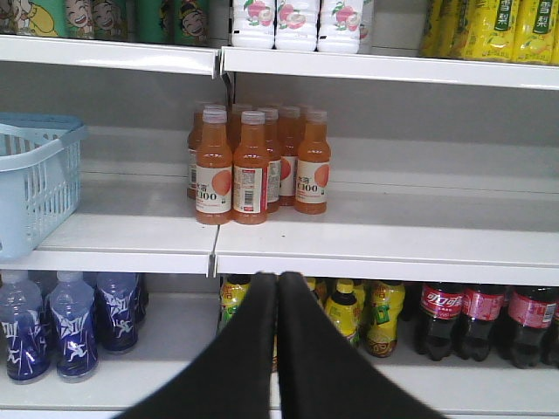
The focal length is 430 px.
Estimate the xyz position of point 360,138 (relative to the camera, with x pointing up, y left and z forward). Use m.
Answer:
(0.132, -0.186, 0.974)

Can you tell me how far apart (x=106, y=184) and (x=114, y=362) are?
36.5 centimetres

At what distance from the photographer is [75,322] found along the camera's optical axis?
764 mm

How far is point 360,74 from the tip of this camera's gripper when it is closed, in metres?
0.501

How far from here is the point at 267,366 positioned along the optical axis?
0.074 meters

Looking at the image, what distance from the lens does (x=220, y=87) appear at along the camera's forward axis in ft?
3.034

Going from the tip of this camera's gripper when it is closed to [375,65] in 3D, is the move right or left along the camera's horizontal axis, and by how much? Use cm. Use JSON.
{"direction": "right", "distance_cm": 12.8}

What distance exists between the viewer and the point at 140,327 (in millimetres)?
956

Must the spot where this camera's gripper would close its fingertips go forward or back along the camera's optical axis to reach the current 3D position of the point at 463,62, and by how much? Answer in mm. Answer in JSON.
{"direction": "forward", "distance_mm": 464}

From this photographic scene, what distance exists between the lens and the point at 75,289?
2.481 feet

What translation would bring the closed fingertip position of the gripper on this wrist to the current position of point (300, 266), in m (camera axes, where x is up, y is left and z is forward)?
(-0.080, -0.035, 0.555)

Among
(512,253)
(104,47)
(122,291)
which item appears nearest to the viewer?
(104,47)

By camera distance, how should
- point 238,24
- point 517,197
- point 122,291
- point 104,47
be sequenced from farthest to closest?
point 517,197 > point 122,291 > point 238,24 > point 104,47

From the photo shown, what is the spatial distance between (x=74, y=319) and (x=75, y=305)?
0.088 ft

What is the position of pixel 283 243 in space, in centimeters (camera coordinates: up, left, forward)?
(-7.7, -0.9, 71.5)

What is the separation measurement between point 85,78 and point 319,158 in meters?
0.514

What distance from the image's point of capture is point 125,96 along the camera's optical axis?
3.013 feet

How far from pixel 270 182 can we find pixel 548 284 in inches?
19.39

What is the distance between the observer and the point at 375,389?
0.066m

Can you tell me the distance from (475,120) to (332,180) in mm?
342

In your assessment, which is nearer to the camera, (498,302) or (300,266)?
(300,266)

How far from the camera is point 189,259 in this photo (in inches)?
26.11

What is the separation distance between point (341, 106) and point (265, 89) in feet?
0.559

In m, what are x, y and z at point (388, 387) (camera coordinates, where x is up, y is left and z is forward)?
(-0.030, -0.017, 0.067)

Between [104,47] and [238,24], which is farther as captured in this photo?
[238,24]

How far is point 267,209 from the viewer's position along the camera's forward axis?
824 millimetres

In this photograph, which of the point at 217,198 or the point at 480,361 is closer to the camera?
the point at 217,198
